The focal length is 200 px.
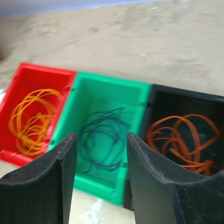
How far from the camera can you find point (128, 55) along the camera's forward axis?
0.422 m

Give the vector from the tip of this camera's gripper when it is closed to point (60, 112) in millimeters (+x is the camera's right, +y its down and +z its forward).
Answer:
(-73, -17, 164)

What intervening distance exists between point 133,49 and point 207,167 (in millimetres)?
262

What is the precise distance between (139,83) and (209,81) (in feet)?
0.486

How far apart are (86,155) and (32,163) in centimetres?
27.7

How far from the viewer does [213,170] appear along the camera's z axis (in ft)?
0.948

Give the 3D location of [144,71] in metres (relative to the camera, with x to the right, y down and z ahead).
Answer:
(0.062, -0.080, 0.401)

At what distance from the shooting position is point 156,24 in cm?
43.6

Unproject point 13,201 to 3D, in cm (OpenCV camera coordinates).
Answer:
(-2.4, 2.2, 4.9)

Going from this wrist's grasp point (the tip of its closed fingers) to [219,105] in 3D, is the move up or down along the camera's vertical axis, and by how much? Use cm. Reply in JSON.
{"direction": "up", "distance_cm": 2.7}

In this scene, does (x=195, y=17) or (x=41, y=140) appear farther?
(x=195, y=17)

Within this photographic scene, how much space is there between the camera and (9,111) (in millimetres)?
354

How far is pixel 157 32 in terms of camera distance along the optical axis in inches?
16.84

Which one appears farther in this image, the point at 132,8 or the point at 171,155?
the point at 132,8

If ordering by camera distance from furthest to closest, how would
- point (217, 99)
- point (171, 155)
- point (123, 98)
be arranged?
1. point (123, 98)
2. point (171, 155)
3. point (217, 99)

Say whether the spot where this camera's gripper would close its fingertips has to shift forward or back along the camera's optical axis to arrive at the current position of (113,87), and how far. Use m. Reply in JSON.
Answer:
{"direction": "forward", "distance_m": 0.175}

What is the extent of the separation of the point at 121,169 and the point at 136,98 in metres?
0.123

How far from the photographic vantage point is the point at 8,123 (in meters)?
0.355

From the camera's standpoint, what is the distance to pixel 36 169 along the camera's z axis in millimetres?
79

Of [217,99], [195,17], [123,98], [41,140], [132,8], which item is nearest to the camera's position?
[217,99]

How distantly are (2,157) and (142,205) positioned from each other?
33.6 centimetres

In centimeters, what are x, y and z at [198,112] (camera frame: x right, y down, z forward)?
(13.3, 0.1, 31.8)

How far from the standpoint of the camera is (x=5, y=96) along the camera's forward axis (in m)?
0.347

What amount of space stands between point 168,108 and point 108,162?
5.31 inches

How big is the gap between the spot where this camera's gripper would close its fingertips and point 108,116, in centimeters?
22.3

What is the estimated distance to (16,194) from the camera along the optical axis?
46 mm
